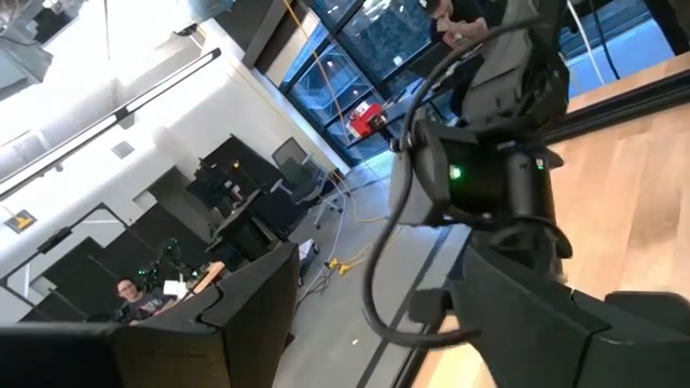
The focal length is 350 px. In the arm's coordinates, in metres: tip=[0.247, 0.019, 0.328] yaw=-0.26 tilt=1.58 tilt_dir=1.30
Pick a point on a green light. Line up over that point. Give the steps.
Green light: at (456, 171)
Spot straight below the gripper: below the image
Error right in the image ≈ 0.046 m
Error up in the image ≈ 0.142 m
Image right, in the arm's axes = (cos(yaw), sin(yaw)) = (cos(-0.26), sin(-0.26)) = (0.966, -0.257)
Image up, in the arm's axes = (-sin(yaw), cos(yaw)) = (0.257, 0.966)
Move = error right × image right + error up × image up = 0.046 × (0.966, -0.257) + 0.142 × (0.257, 0.966) = (0.081, 0.125) m
New position = tip + move = (0.247, 0.019) + (0.081, 0.125) = (0.328, 0.144) m
Distance to move = √(0.081² + 0.125²) = 0.149 m
Lined up before the move (within 0.02 m)? 0.149 ≥ 0.02, so no
